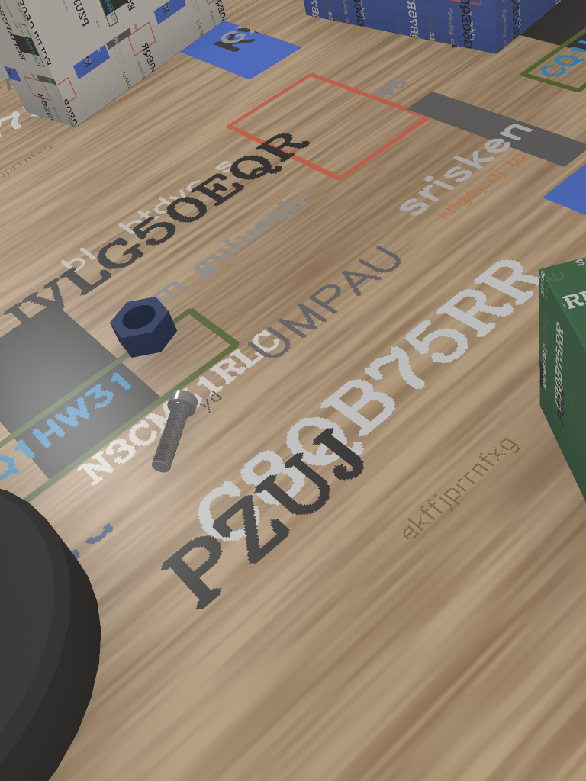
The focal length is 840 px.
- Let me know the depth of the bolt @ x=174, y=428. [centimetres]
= 35.3
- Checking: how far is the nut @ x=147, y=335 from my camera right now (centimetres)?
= 39.2
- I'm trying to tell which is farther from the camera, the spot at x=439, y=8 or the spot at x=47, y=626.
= spot at x=439, y=8
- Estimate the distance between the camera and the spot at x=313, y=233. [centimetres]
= 43.8
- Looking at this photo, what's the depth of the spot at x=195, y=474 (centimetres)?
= 34.6
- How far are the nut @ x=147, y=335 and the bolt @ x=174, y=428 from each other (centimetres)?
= 6.0
